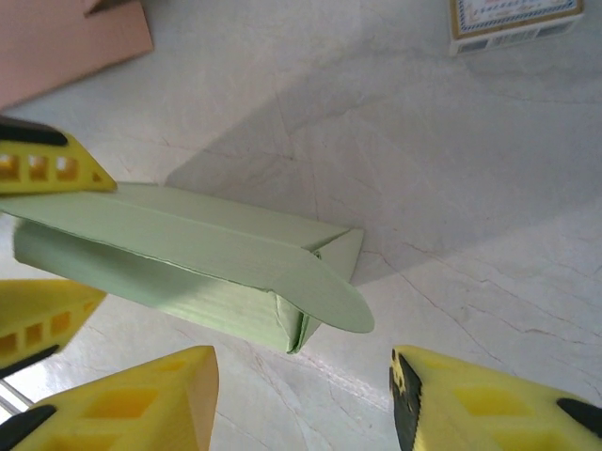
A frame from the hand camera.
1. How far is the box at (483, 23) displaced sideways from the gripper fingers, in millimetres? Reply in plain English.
Measured left/right from the fingertips, the box at (483, 23) sits 95 millimetres right.
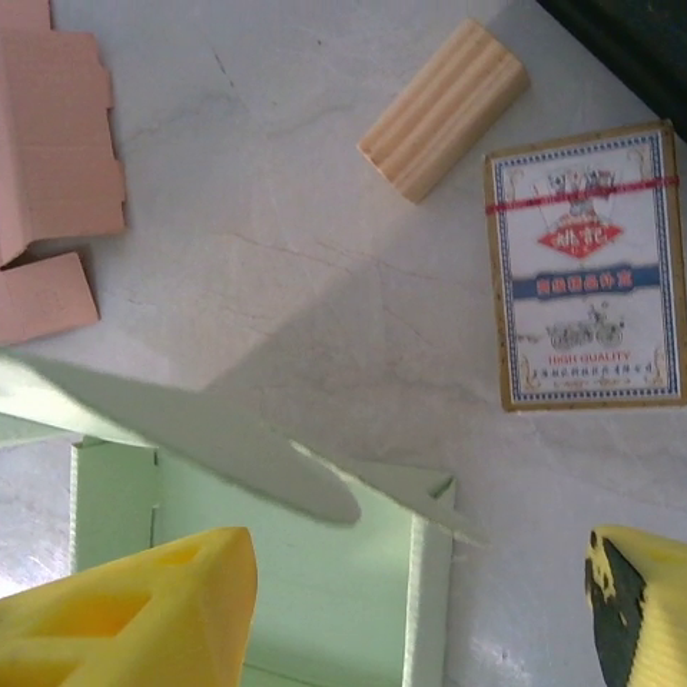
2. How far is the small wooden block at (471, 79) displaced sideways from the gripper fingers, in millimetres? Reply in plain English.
Measured left/right from the fingertips, the small wooden block at (471, 79) sits 19 millimetres right.
